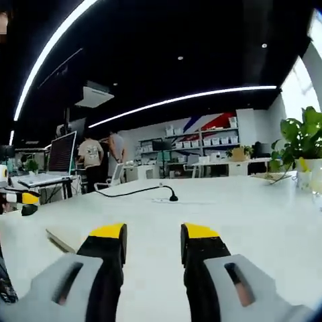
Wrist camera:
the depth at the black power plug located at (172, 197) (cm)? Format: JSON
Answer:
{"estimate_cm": 56.4}
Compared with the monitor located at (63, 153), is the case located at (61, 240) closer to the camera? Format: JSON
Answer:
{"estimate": true}
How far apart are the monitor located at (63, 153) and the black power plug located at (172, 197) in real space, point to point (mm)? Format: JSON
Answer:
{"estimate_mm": 642}
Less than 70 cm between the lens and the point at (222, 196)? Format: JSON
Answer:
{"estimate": true}
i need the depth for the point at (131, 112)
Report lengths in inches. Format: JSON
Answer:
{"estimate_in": 169.3}
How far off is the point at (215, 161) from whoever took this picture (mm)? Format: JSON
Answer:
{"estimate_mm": 2866}
